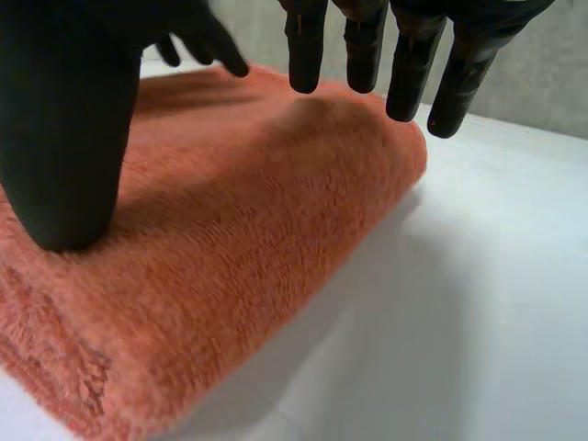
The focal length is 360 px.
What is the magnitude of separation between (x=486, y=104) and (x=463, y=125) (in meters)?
0.093

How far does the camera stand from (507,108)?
0.502m

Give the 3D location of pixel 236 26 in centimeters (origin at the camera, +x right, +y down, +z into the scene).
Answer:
(-11.5, -40.6, 76.2)

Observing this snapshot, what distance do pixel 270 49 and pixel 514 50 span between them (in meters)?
0.438

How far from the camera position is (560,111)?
46.5 cm

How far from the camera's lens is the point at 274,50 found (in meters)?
0.722

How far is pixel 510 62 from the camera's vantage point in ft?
1.582

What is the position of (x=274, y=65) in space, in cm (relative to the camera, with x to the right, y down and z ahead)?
(-3.4, -31.0, 73.6)

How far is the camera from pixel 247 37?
0.754 meters

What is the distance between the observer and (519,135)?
44.4cm

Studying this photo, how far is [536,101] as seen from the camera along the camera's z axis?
1.570 feet

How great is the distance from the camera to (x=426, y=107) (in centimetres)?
54.8

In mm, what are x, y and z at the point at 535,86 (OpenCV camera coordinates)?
(323, -173, 474)

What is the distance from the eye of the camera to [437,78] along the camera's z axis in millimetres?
546
